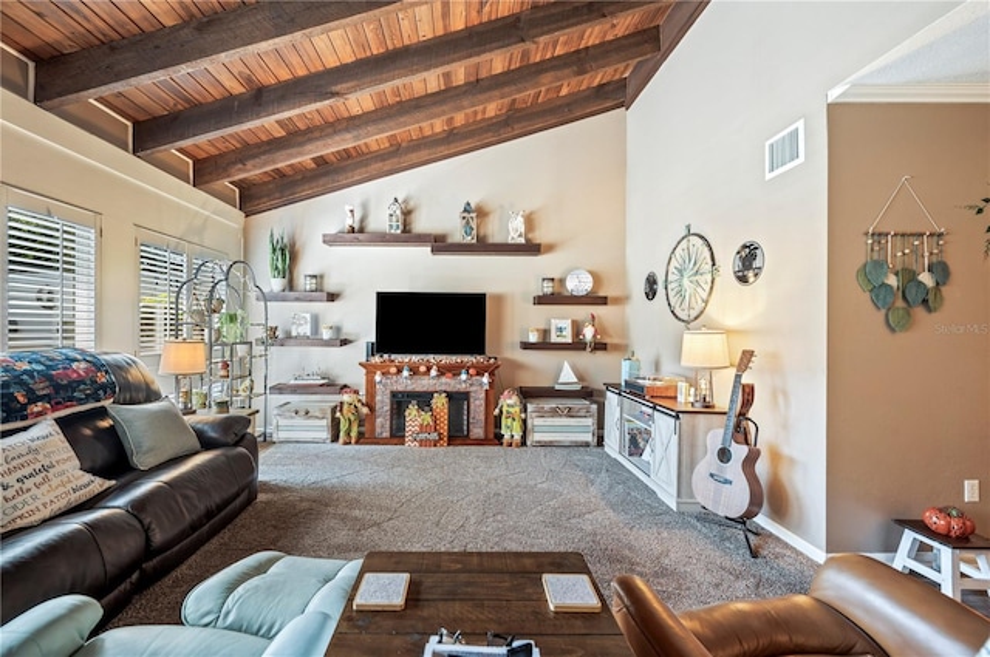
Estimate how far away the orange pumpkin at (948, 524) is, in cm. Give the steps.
Edge pixels: (922, 522), (973, 522)
Actual size ≈ 26.5 cm
Size in pixels = 973 − 922 = 51 px
Focal length ≈ 420 px
Distance = focal length × actual size ÷ size in pixels = 420 × 26.5 ÷ 51 = 218.2 cm
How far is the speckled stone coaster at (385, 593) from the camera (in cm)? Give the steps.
Edge pixels: (356, 591), (408, 591)
Actual size ≈ 16.0 cm
Size in pixels = 408 − 356 = 52 px
Distance = focal length × actual size ÷ size in pixels = 420 × 16.0 ÷ 52 = 129.2 cm
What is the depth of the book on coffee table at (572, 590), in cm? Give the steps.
Edge pixels: (544, 593), (598, 593)
Actual size ≈ 16.7 cm
Size in pixels = 598 − 544 = 54 px
Distance = focal length × actual size ÷ size in pixels = 420 × 16.7 ÷ 54 = 129.9 cm
